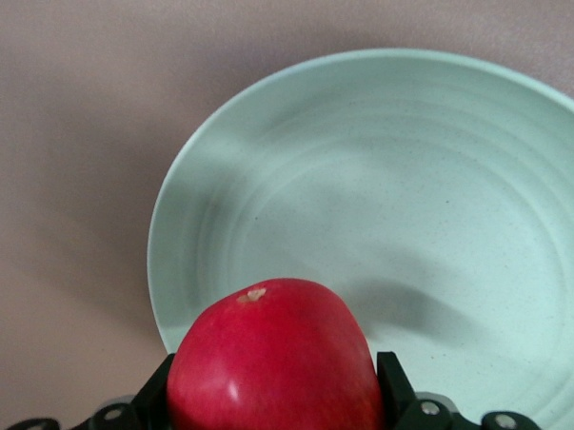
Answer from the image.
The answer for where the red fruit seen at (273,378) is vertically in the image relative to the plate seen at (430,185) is down.
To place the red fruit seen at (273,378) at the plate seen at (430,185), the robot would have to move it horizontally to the right in the image.
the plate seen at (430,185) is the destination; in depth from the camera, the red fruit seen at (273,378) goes farther
